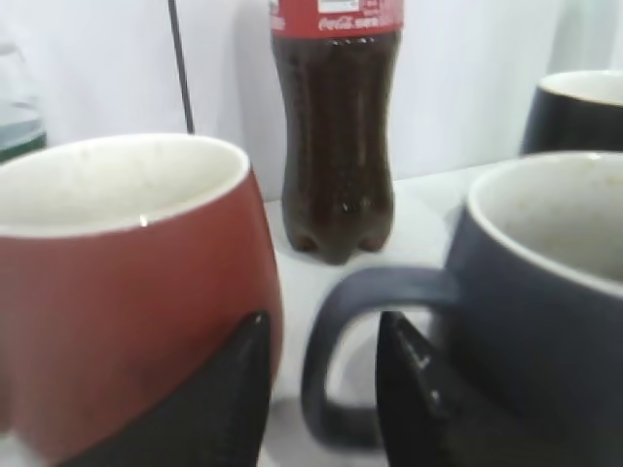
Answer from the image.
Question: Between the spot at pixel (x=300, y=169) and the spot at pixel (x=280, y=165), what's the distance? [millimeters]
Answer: 96 millimeters

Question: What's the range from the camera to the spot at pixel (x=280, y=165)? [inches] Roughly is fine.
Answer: 13 inches

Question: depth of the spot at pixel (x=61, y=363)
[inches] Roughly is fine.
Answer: 4 inches

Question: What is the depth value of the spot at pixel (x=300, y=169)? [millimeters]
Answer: 224 millimeters

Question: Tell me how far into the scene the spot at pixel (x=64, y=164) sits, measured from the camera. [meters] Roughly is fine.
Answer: 0.15 meters

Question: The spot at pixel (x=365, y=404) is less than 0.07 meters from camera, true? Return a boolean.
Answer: false

